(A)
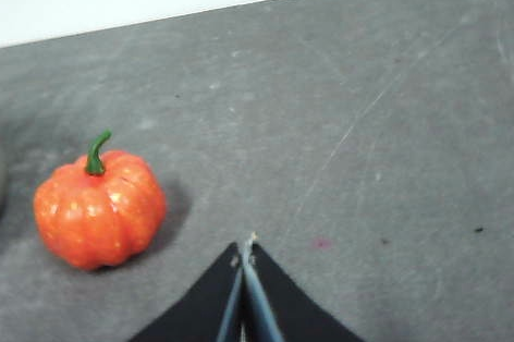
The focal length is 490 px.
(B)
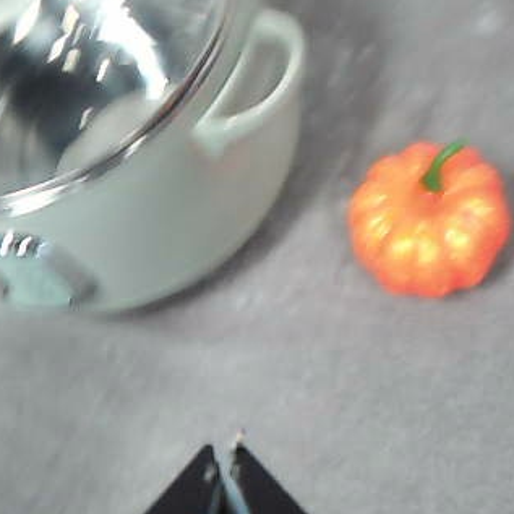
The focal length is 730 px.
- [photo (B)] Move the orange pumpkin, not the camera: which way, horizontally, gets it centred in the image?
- Left
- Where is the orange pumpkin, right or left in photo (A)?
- Left
